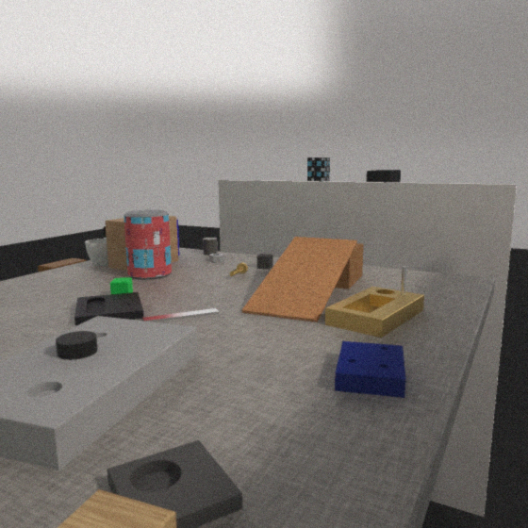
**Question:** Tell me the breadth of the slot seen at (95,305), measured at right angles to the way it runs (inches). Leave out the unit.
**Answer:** 0.9

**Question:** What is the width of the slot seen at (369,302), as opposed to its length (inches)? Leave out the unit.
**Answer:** 1.4

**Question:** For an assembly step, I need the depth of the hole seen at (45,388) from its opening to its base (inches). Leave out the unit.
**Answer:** 0.3

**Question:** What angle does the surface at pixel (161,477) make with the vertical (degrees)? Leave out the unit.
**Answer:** 90

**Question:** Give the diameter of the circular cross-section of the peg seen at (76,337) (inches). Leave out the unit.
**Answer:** 1.3

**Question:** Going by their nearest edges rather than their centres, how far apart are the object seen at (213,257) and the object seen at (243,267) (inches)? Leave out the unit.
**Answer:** 3.7

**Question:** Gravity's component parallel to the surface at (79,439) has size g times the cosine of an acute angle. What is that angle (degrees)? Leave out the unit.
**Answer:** 0

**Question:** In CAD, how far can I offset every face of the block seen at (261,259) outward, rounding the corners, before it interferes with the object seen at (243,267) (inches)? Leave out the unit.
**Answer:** 1.6

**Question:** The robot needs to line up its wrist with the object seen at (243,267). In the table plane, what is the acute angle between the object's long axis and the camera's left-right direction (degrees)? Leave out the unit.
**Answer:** 70

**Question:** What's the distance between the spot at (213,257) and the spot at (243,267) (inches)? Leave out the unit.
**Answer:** 4.5

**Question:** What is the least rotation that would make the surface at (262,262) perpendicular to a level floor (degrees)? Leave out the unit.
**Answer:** 0

